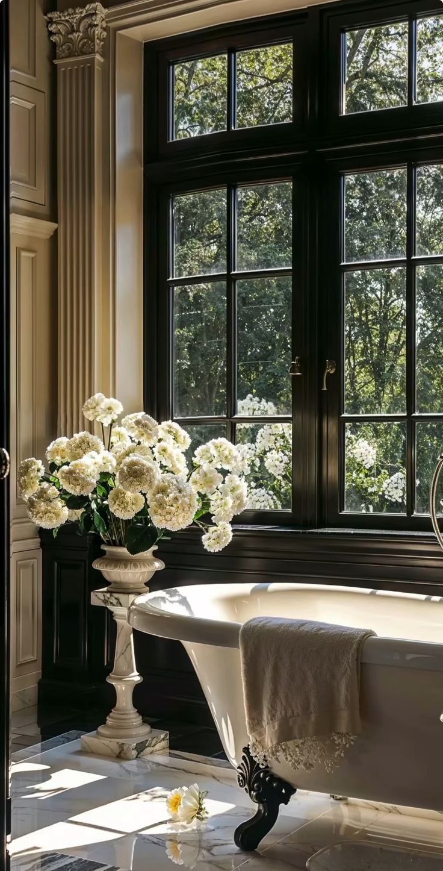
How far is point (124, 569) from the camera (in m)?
3.414
